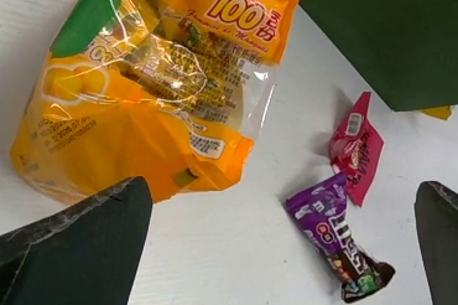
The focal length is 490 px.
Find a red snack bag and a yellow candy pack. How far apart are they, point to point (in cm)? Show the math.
Red snack bag: at (354, 146), depth ≈ 46.8 cm
Yellow candy pack: at (154, 88), depth ≈ 25.7 cm
Difference in the image plane ≈ 13.5 cm
Depth difference = 46.8 - 25.7 = 21.1 cm
Straight-line distance = √(difference in the image plane² + depth difference²) = √(13.5² + 21.1²) = 25.0 cm
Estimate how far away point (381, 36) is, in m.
0.45
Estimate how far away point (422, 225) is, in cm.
14.1
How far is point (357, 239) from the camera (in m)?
0.50
